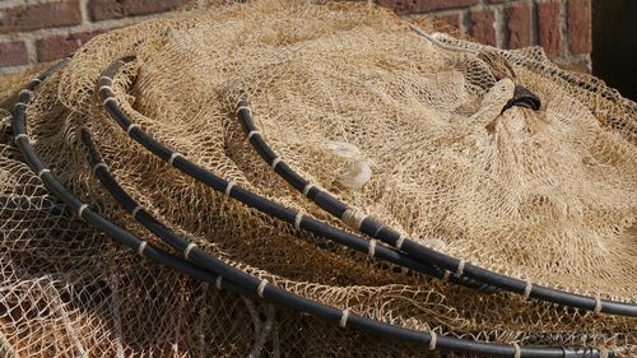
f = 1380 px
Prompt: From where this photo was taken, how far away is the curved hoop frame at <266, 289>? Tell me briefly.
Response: Around 1.56 m.

